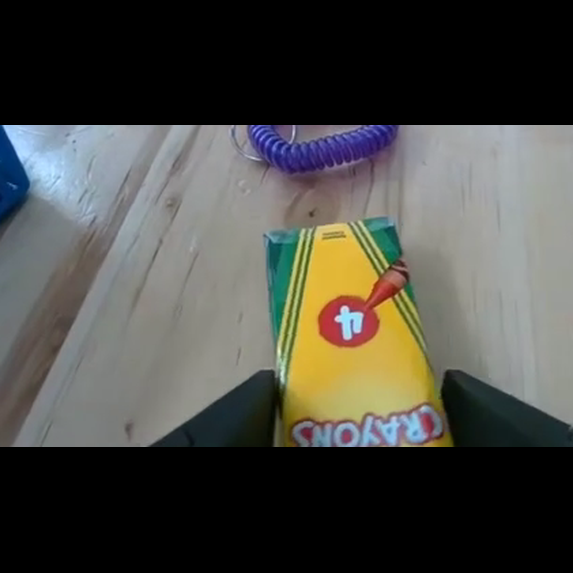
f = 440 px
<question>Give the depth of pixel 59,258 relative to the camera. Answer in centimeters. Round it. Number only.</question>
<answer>17</answer>
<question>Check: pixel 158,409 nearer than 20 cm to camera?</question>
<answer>Yes.</answer>
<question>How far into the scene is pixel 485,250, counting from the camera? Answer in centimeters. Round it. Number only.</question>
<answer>14</answer>
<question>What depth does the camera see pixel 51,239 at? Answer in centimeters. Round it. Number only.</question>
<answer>18</answer>
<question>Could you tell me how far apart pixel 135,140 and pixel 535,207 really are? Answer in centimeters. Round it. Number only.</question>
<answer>16</answer>
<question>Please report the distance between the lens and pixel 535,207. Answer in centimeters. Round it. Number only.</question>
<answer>14</answer>
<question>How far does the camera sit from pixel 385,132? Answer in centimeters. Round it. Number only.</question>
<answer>17</answer>
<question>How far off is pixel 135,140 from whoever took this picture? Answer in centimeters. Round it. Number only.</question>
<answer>20</answer>
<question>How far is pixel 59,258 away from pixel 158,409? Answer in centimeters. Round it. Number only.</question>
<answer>8</answer>
